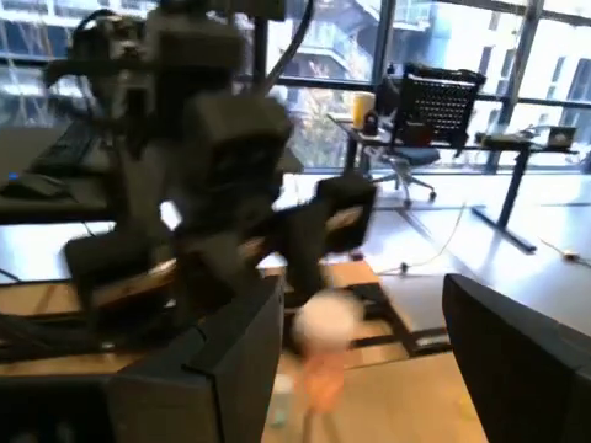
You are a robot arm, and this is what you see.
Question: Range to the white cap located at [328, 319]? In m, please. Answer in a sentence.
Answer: The distance from the camera to the white cap located at [328, 319] comes out to 0.178 meters.

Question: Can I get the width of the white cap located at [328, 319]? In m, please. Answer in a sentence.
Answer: The breadth of the white cap located at [328, 319] is about 0.028 meters.

